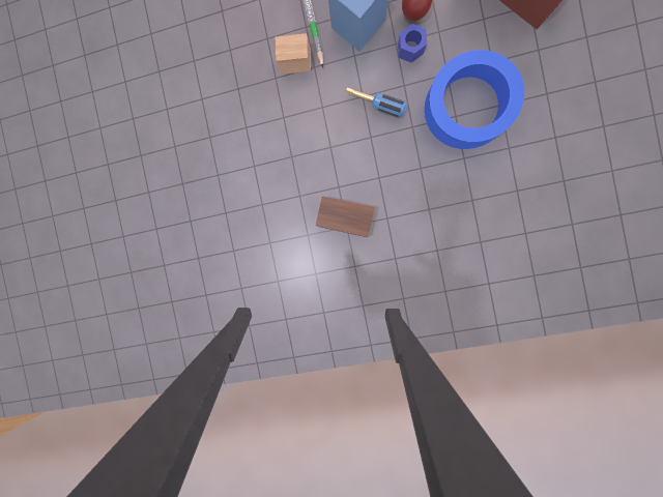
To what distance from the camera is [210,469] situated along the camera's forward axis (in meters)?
0.347

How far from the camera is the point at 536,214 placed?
31.6 cm

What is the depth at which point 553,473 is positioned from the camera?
0.253m

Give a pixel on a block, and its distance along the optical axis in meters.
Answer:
[345, 216], 0.314 meters

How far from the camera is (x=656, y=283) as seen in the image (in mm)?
305

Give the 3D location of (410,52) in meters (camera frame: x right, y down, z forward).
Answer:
(0.100, -0.247, 0.310)

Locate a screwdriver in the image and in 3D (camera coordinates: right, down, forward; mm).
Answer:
[382, 103], at (65, -185, 313)

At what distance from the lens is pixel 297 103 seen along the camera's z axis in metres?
0.343

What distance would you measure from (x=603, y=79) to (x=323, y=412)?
61.2 cm

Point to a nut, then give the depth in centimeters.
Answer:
[411,36], 31.8 centimeters

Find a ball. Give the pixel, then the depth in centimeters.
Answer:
(415, 8), 29.8 centimeters

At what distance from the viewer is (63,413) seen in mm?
612

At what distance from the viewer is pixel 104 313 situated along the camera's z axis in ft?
1.256

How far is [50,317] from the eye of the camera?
393 millimetres

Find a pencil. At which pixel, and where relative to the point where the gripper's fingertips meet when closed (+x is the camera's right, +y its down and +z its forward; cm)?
[314, 30], offset (-1.5, -32.7, 19.0)

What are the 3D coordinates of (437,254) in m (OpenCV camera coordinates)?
(0.143, 0.008, 0.330)

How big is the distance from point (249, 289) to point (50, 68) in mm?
461

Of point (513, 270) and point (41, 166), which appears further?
point (41, 166)

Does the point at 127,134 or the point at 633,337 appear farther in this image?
the point at 633,337

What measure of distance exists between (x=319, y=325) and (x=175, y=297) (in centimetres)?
22.2

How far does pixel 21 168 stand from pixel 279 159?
0.420 m
